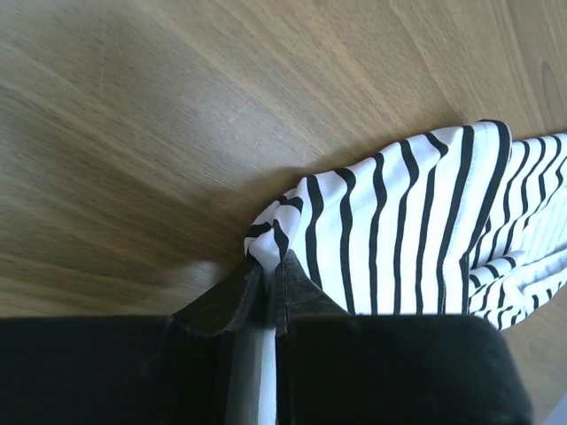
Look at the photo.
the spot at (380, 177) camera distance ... 0.170 meters
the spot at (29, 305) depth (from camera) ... 0.119 meters
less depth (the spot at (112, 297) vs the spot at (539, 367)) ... the spot at (112, 297)
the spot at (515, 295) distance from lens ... 0.303 meters
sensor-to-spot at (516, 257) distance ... 0.282 meters
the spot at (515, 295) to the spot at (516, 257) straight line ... 0.043 meters
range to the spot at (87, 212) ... 0.117 meters
